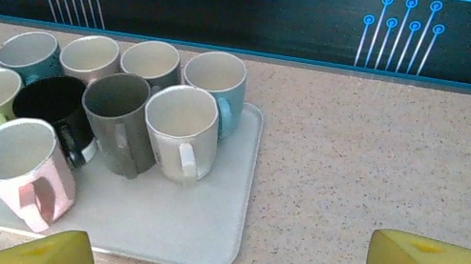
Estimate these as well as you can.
Of two statements, 'the grey mug is left of the centre' and 'the grey mug is right of the centre', which is true, the first or the second?
the first

If you stood in front of the camera facing into its lens, which hand would be on the side of the white tray at x=156, y=227: right or left?
right

If I add a logo on one half, which half keeps it off the grey mug, left or right?
right

